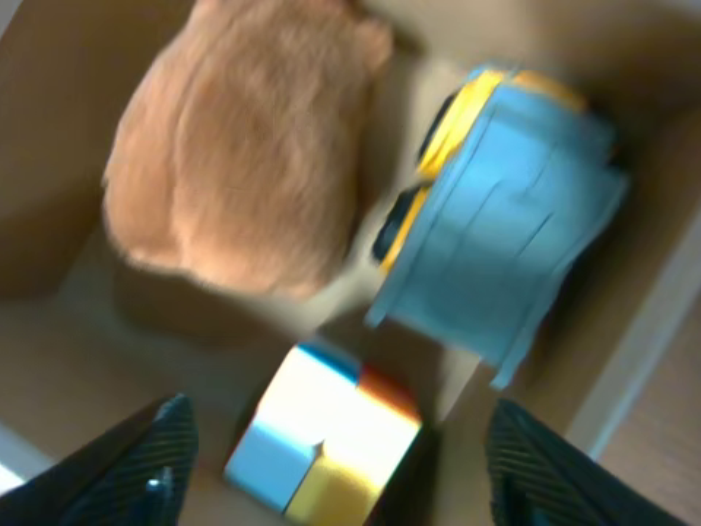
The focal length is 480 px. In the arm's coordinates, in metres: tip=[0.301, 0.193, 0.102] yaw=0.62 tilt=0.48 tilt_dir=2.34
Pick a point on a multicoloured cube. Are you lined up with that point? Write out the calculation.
Multicoloured cube: pixel (333, 428)
Spot straight below the gripper: (348, 381)
Gap right in the picture ≈ -0.004 m
Gap up in the picture ≈ -0.014 m
Picture right, in the arm's axes = (cos(yaw), sin(yaw)) = (cos(0.62), sin(0.62)) = (0.814, 0.581)
Picture up, in the arm's axes = (-sin(yaw), cos(yaw)) = (-0.581, 0.814)
Move = gap right · picture right + gap up · picture up = -0.004 · (0.814, 0.581) + (-0.014) · (-0.581, 0.814) = (0.005, -0.014) m
New position = tip + move = (0.301, 0.193) + (0.005, -0.014) = (0.306, 0.179) m
Distance to move = √(0.005² + (-0.014)²) = 0.015 m
Lined up (within 0.02 m)? 0.015 < 0.02, so yes
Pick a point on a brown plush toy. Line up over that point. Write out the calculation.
Brown plush toy: pixel (232, 168)
Spot straight below the gripper: (348, 381)
Gap right in the picture ≈ -0.030 m
Gap up in the picture ≈ 0.061 m
Picture right, in the arm's axes = (cos(yaw), sin(yaw)) = (cos(0.62), sin(0.62)) = (0.814, 0.581)
Picture up, in the arm's axes = (-sin(yaw), cos(yaw)) = (-0.581, 0.814)
Move = gap right · picture right + gap up · picture up = -0.030 · (0.814, 0.581) + 0.061 · (-0.581, 0.814) = (-0.060, 0.032) m
New position = tip + move = (0.301, 0.193) + (-0.060, 0.032) = (0.241, 0.225) m
Distance to move = √((-0.060)² + 0.032²) = 0.068 m
Lined up to begin with (within 0.02 m)? 0.068 ≥ 0.02, so no
